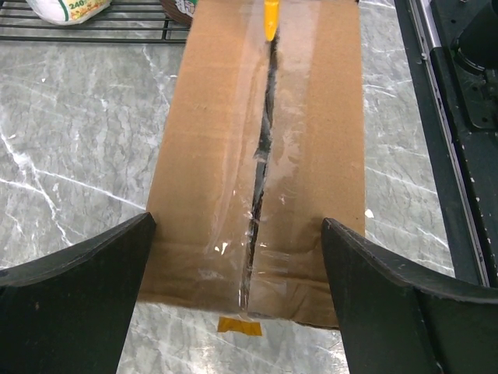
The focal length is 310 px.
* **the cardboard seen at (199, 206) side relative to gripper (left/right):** Left.
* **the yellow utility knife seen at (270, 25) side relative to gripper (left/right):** Right.
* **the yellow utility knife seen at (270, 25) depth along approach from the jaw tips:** 4 inches.
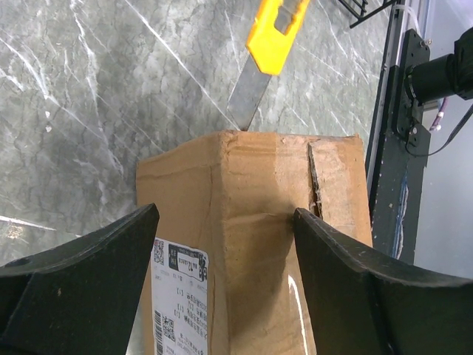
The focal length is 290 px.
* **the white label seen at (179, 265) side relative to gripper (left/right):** Left.
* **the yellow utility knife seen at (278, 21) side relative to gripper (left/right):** Right.
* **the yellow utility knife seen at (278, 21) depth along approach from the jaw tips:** 2 inches.
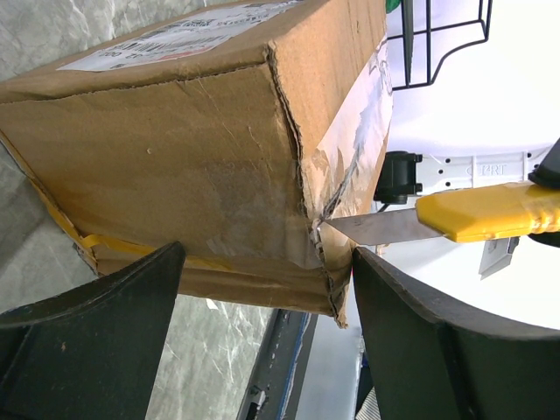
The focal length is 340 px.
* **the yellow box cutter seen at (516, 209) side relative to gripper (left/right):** Right.
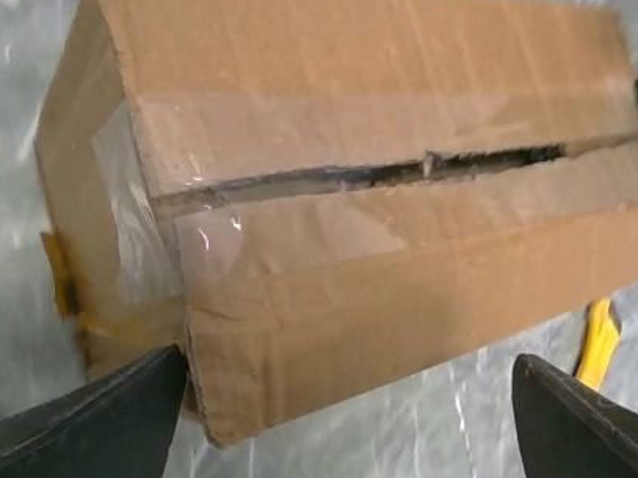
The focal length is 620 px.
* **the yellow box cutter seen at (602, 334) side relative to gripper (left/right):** Right.
